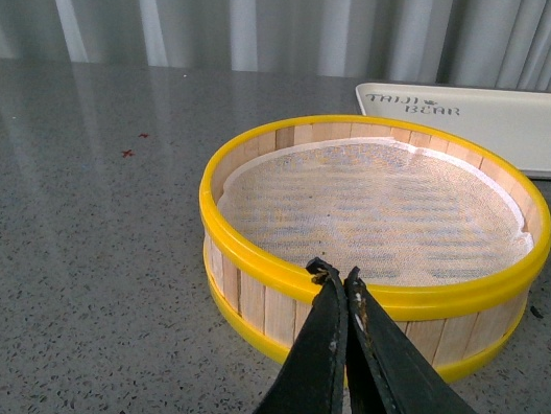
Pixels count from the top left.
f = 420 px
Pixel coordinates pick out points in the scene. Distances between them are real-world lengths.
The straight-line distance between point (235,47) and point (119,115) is 10.6 inches.
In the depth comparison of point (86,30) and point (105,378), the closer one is point (105,378).
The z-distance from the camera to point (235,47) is 28.1 inches.
